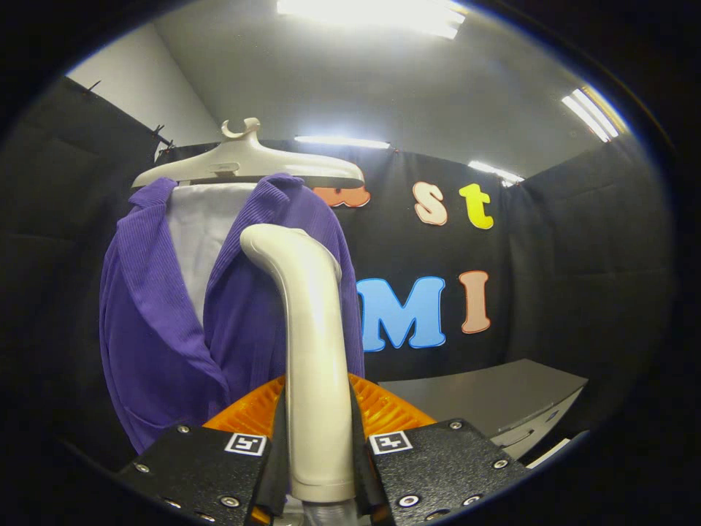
Say which is more distant from the camera: the grey table at 485,398 or the cream garment steamer at 309,322. The farther one is the grey table.
Say which is more distant from the camera: the white inner panel at 200,226 or the spot at pixel 520,237. The farther one is the spot at pixel 520,237.
Say which is more distant from the camera: the spot at pixel 149,383 or the spot at pixel 305,124. The farther one is the spot at pixel 305,124.
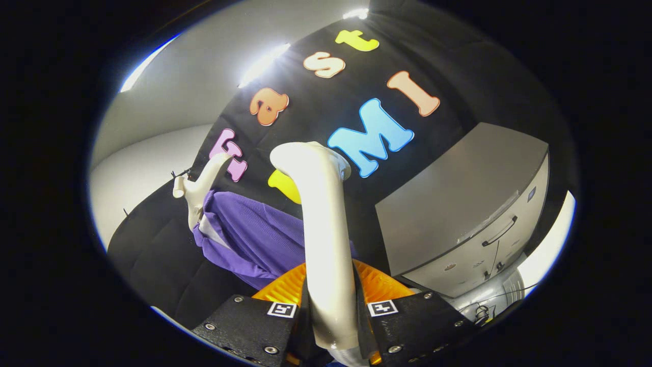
Say which is more distant from the camera: the spot at pixel 249,232 or the cream plastic steamer handle at 323,229. The farther one is the spot at pixel 249,232.
Say which is more distant from the camera: the spot at pixel 284,68 or the hanging purple garment at 254,240. The farther one is the spot at pixel 284,68.
Say which is more distant from the camera: the spot at pixel 237,84 or the spot at pixel 451,265. The farther one is the spot at pixel 237,84.
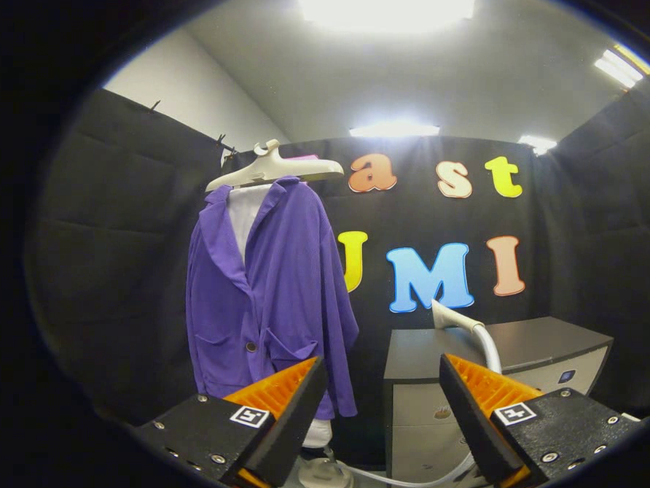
Say which is more distant from the camera: the grey cabinet at 549,343 or the spot at pixel 534,137. The farther one is the spot at pixel 534,137.
Say which is more distant from the camera: the spot at pixel 348,130 or the spot at pixel 217,306. The farther one is the spot at pixel 348,130.
Say which is more distant from the camera: the spot at pixel 407,407 or the spot at pixel 364,124. The farther one is the spot at pixel 364,124.
